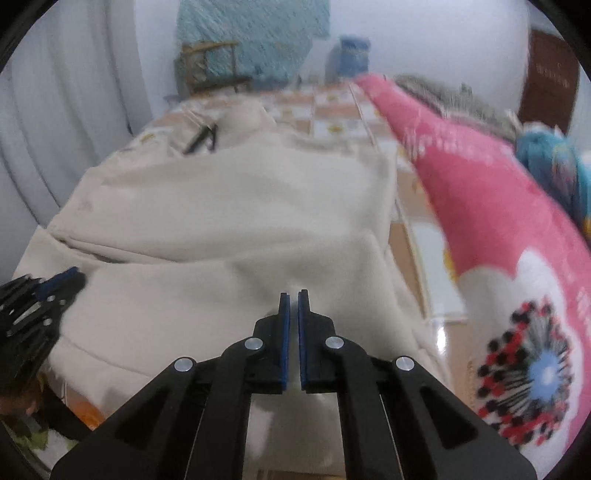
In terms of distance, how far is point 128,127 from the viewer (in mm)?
1347

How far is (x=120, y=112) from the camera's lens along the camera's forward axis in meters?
1.17

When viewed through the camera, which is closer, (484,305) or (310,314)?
(310,314)

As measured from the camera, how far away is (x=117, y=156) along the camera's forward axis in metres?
0.31

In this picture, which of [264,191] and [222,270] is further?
[264,191]

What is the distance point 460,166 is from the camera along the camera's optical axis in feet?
0.72

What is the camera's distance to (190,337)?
4.86 inches

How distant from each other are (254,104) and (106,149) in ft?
5.05

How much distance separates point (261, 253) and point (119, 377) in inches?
5.36

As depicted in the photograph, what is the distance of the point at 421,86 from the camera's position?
0.46m

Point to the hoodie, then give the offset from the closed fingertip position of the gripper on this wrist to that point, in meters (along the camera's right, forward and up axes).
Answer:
(240, 207), offset (-0.044, 0.059, 0.068)

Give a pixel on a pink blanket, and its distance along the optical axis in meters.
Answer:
(480, 207), 0.173 meters

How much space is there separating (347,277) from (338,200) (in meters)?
0.08

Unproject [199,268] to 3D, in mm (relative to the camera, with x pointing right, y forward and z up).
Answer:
(-64, 149, -16)

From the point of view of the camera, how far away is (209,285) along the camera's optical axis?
14.1 centimetres

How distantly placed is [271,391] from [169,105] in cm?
218.7

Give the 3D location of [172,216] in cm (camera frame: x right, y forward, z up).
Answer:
(-11.0, 18.9, 2.6)

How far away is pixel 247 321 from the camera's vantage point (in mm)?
130

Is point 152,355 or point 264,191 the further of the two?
point 264,191
